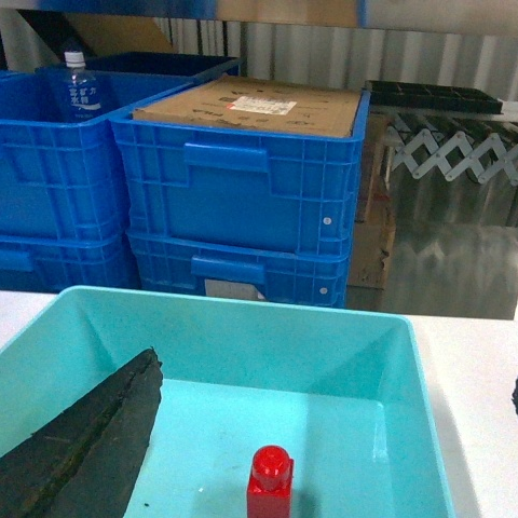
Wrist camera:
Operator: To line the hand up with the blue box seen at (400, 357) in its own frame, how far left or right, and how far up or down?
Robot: 7.6 cm right, 18.5 cm down
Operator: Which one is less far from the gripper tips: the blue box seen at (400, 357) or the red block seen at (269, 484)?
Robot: red block
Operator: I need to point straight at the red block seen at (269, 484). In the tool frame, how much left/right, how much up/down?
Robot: 3.1 cm left, 20.6 cm down
